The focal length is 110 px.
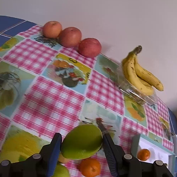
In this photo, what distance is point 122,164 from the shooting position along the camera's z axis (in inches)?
2.39

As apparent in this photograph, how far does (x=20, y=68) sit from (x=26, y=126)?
141 mm

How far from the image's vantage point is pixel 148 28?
32.6cm

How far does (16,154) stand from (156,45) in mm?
542

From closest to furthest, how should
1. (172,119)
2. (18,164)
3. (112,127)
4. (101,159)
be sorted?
(18,164)
(101,159)
(112,127)
(172,119)

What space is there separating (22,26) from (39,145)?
44.0 centimetres

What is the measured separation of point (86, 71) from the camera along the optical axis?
32.4 cm

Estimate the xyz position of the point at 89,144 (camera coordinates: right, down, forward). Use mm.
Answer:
(2, 51, 92)

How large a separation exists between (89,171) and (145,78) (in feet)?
1.10

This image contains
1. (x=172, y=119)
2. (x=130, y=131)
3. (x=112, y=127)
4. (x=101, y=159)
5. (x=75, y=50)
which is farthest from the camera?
(x=172, y=119)

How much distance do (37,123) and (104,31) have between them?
1.264 feet

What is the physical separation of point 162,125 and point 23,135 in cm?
51.4

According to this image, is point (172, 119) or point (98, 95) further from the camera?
point (172, 119)

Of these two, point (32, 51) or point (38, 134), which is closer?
point (38, 134)

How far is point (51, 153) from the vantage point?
0.227 ft

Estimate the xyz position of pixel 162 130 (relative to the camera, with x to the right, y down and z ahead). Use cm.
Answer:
(31.4, 15.8, 36.1)

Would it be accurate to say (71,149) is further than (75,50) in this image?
No

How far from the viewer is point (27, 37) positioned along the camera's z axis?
0.983 feet

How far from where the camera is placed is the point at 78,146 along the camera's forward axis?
8.9cm

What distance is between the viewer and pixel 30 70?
0.774 feet

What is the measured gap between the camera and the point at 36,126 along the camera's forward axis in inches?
6.93

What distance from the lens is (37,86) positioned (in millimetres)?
223

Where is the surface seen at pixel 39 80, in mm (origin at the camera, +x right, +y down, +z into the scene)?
(-111, -21, 233)
